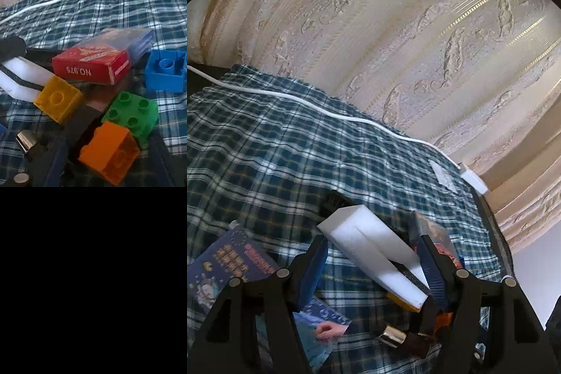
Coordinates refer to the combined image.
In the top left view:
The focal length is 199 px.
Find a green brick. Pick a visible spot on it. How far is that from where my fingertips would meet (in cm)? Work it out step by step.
Where the fingertips would meet: pixel (109, 143), depth ≈ 12.9 cm
Green brick: pixel (132, 115), depth ≈ 13.6 cm
Forward = object depth - fingertip depth = 13.6 - 12.9 = 0.7 cm
Right of the fingertips ≈ 1.6 cm
Down from the fingertips ≈ -1.8 cm
Distance = sqrt(forward^2 + right^2 + down^2) = sqrt(0.7^2 + 1.6^2 + (-1.8)^2) = 2.5 cm
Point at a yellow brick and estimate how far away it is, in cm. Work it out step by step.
Position in the image: (58, 102)
Edge pixels: (48, 115), (71, 84)
Apparent size = sqrt((71 - 48)^2 + (115 - 84)^2) = 39 px
Physical size ≈ 3.1 cm
Depth = focal length * physical size / apparent size = 199 * 3.1 / 39 = 15.8 cm
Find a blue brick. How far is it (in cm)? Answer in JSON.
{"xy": [165, 70], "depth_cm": 15.6}
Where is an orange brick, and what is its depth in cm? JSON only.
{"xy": [110, 152], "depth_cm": 11.1}
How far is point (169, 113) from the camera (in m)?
0.152
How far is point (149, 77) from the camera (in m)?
0.156
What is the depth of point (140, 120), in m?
0.132
